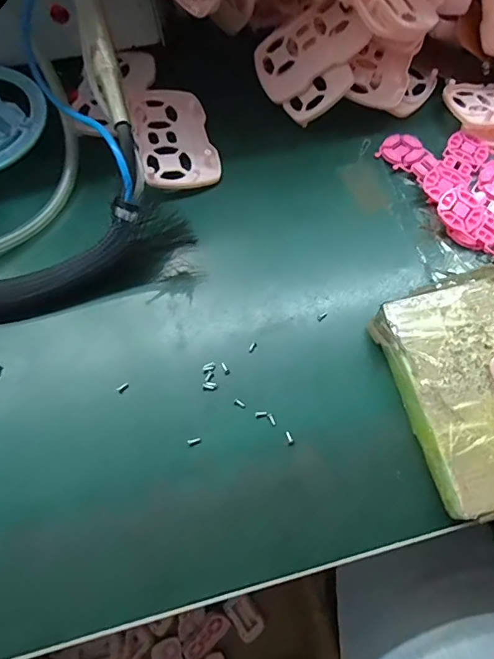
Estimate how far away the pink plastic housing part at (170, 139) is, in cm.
30.9
